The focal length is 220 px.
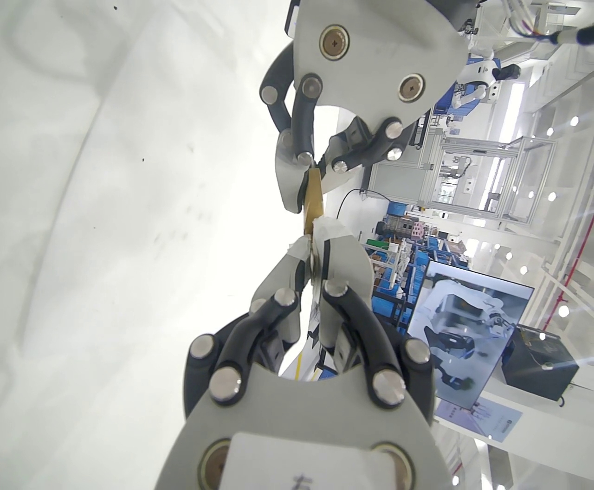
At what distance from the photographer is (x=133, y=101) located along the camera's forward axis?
0.16 m

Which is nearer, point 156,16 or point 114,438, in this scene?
point 156,16

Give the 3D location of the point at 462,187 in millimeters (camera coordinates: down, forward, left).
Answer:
(-643, 2958, -2236)

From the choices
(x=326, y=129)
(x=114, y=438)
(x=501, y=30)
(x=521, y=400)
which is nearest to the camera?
(x=114, y=438)

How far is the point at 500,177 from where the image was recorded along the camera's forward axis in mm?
2752

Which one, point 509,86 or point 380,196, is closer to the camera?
point 380,196

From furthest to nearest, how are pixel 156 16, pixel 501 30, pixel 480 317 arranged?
1. pixel 501 30
2. pixel 480 317
3. pixel 156 16

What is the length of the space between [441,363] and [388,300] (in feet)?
2.38

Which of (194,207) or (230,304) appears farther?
(230,304)

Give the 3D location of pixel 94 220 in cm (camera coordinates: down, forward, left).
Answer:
(-1.0, 15.9, 15.6)

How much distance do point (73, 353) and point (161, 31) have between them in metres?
0.27

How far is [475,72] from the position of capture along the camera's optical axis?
263.3 centimetres

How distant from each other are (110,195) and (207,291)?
15.6 cm

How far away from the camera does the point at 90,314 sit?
0.562 feet

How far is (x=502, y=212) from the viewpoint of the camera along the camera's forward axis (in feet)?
8.81

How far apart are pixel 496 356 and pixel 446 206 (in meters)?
1.72

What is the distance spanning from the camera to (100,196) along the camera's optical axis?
158 millimetres

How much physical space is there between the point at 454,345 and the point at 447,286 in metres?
0.56

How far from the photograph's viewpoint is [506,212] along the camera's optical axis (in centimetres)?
273.2

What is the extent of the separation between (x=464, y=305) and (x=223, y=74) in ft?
7.57

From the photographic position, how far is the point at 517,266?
15.906 feet

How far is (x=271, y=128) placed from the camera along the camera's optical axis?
297 millimetres

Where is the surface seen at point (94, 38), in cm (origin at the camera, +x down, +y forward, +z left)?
(-13.0, 12.8, 13.7)
